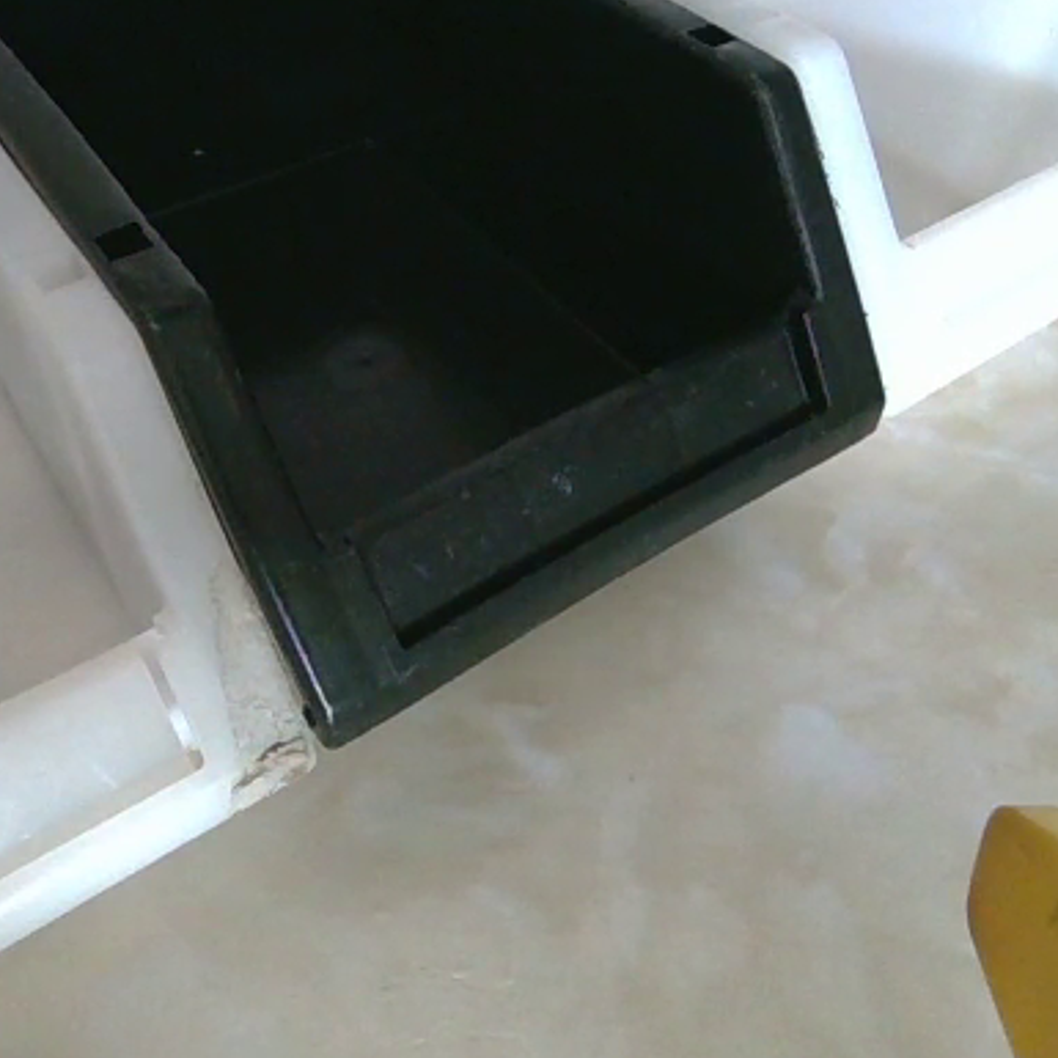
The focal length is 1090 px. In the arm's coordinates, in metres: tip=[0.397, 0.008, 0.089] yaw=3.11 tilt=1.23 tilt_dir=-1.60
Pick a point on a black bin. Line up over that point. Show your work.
Black bin: at (463, 232)
Spot straight below the gripper: below the picture
Error right in the picture ≈ 0.005 m
Error up in the picture ≈ 0.199 m
Picture right, in the arm's axes = (cos(yaw), sin(yaw)) = (cos(3.11), sin(3.11)) = (-1.000, 0.032)
Picture up, in the arm's axes = (-sin(yaw), cos(yaw)) = (-0.032, -1.000)
Move = error right * picture right + error up * picture up = 0.005 * (-1.000, 0.032) + 0.199 * (-0.032, -1.000) = (-0.011, -0.199) m
Goal = tip + move = (0.397, 0.008) + (-0.011, -0.199) = (0.386, -0.191) m
Length of the move = sqrt((-0.011)^2 + (-0.199)^2) = 0.199 m
Lined up to begin with (within 0.02 m)? 0.199 >= 0.02, so no
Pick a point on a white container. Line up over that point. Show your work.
White container: at (1012, 6)
Spot straight below the gripper: below the picture
Error right in the picture ≈ 0.140 m
Error up in the picture ≈ 0.222 m
Picture right, in the arm's axes = (cos(yaw), sin(yaw)) = (cos(3.11), sin(3.11)) = (-1.000, 0.032)
Picture up, in the arm's axes = (-sin(yaw), cos(yaw)) = (-0.032, -1.000)
Move = error right * picture right + error up * picture up = 0.140 * (-1.000, 0.032) + 0.222 * (-0.032, -1.000) = (-0.147, -0.218) m
Goal = tip + move = (0.397, 0.008) + (-0.147, -0.218) = (0.250, -0.210) m
Length of the move = sqrt((-0.147)^2 + (-0.218)^2) = 0.263 m
Lined up to begin with (within 0.02 m)? 0.263 >= 0.02, so no
